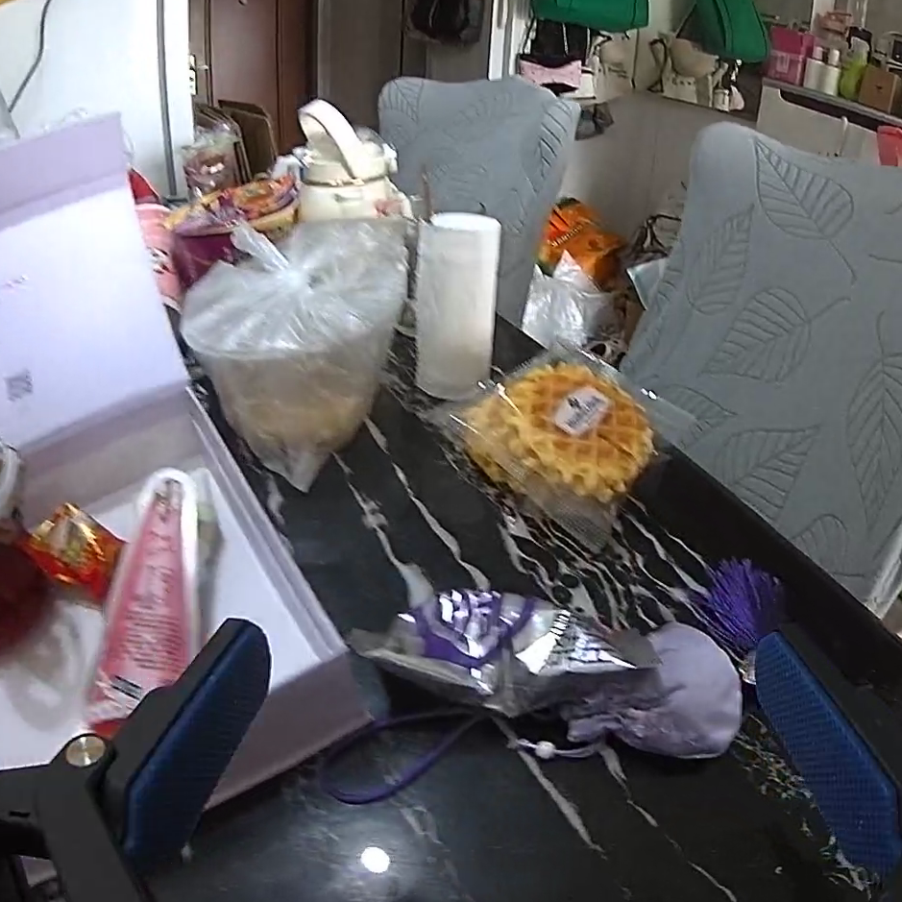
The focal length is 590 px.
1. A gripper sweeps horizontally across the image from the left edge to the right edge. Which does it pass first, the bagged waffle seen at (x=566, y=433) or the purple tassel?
the bagged waffle
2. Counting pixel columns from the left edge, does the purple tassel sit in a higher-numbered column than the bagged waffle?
yes
